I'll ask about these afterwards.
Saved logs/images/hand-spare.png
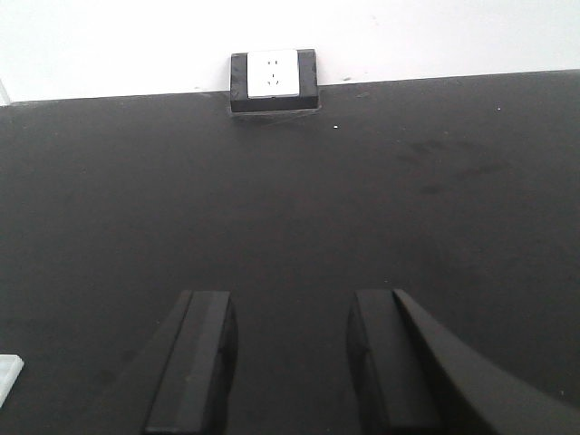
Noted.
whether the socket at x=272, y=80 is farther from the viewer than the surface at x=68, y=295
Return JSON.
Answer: {"result": true}
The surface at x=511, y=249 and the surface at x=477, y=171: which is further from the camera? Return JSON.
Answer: {"result": "surface at x=477, y=171"}
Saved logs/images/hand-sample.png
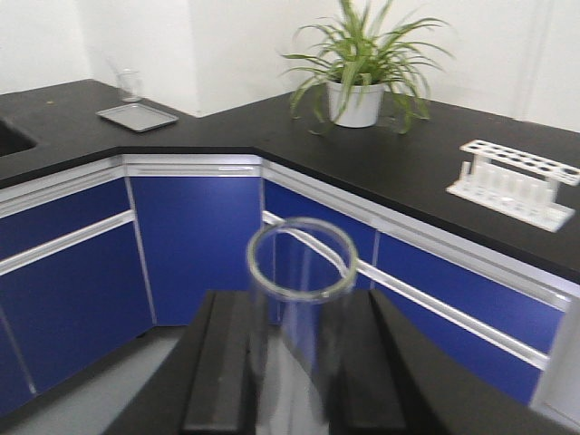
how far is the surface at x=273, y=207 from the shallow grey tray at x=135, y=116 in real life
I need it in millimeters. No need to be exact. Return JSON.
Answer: {"result_mm": 516}
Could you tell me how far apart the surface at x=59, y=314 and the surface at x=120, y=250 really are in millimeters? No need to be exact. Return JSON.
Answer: {"result_mm": 230}
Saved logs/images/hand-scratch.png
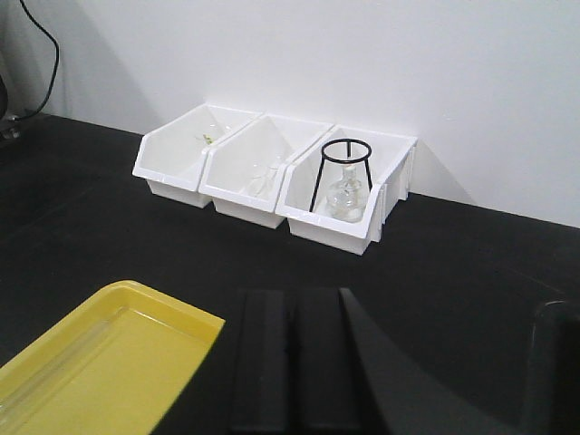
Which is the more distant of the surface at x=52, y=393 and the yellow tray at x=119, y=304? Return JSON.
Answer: {"result": "yellow tray at x=119, y=304"}
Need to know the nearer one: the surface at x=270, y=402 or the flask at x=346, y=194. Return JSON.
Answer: {"result": "surface at x=270, y=402"}
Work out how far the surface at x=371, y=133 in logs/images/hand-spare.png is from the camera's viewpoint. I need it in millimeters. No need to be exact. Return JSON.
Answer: {"result_mm": 671}
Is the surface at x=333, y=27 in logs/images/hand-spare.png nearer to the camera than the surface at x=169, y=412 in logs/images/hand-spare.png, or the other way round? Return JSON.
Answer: {"result": "surface at x=169, y=412 in logs/images/hand-spare.png"}
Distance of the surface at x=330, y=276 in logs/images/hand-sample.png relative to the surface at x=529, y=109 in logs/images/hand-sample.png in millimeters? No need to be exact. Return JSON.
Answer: {"result_mm": 1496}
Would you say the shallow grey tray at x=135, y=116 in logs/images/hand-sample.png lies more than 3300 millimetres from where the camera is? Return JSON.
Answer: {"result": false}
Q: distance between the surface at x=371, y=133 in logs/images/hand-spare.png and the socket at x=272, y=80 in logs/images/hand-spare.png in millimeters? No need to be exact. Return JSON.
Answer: {"result_mm": 194}
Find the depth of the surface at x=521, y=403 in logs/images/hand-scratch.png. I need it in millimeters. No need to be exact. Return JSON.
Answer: {"result_mm": 480}
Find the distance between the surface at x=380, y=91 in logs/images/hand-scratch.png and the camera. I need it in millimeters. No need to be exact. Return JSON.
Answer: {"result_mm": 771}
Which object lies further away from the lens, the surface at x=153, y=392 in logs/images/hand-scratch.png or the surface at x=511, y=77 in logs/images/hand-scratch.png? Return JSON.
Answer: {"result": "surface at x=511, y=77 in logs/images/hand-scratch.png"}
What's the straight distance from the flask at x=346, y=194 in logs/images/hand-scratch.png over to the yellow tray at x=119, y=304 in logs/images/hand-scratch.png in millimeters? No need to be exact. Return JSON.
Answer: {"result_mm": 388}
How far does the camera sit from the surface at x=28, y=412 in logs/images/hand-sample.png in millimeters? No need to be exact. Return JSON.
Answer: {"result_mm": 1318}
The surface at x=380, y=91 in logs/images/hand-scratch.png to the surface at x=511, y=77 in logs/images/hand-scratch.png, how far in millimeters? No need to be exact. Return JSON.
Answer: {"result_mm": 202}
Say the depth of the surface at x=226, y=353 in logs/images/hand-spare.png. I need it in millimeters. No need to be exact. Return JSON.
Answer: {"result_mm": 101}
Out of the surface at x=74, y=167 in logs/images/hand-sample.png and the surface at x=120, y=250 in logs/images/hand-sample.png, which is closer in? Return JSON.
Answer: {"result": "surface at x=74, y=167 in logs/images/hand-sample.png"}
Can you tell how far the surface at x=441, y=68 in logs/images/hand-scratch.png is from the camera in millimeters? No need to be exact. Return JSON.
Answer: {"result_mm": 703}
